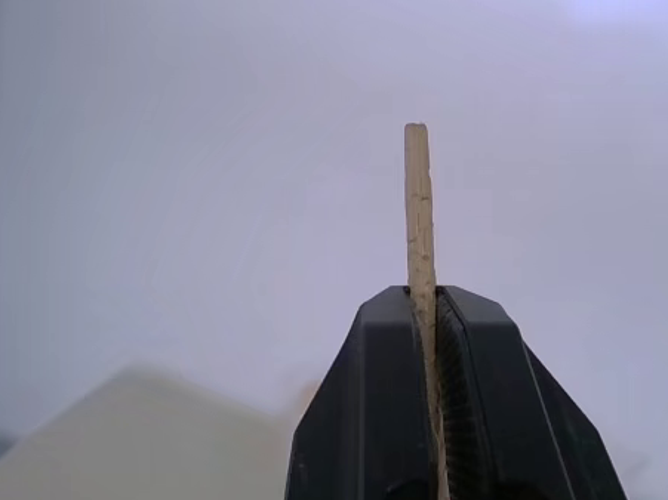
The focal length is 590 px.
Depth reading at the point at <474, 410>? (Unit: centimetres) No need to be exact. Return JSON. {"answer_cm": 7}
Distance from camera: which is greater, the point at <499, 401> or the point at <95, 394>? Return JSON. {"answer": "point at <95, 394>"}
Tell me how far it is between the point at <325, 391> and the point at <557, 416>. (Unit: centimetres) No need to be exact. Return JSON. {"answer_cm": 3}
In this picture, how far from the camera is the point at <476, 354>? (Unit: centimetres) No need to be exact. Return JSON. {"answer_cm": 7}
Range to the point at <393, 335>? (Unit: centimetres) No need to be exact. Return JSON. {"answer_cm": 7}
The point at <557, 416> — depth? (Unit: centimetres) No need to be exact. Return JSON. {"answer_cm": 7}
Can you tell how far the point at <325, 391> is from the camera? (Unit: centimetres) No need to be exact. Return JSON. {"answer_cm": 7}
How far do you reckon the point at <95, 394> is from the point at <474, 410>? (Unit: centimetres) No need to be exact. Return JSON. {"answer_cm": 53}
